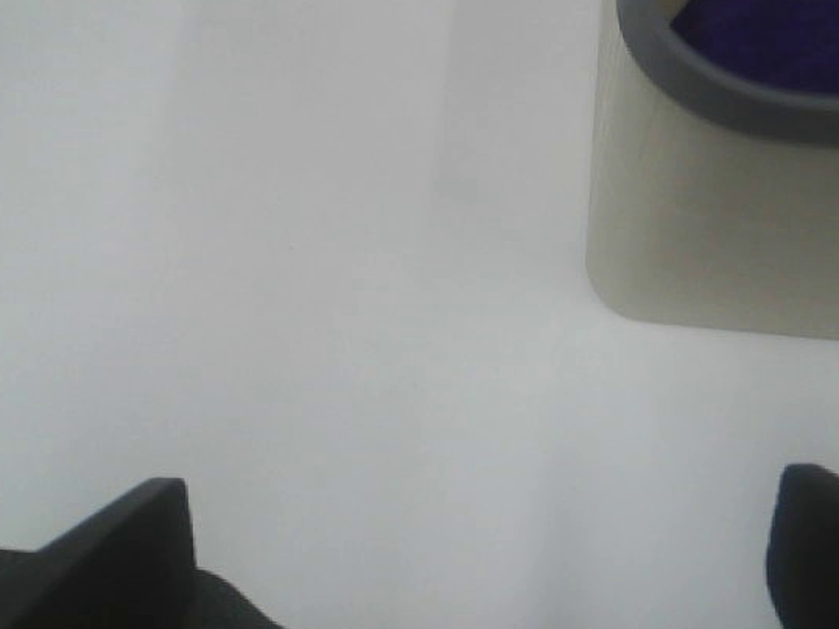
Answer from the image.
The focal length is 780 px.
Depth-wise, along the approach, the dark blue towel located at <827, 33> lies in front of the fingers by 15 inches.
Viewed through the wrist-mounted camera, the dark blue towel located at <827, 33> is displaced vertically from the gripper's boresight by 3 inches up.
The side of the gripper that the dark blue towel located at <827, 33> is on is the right.
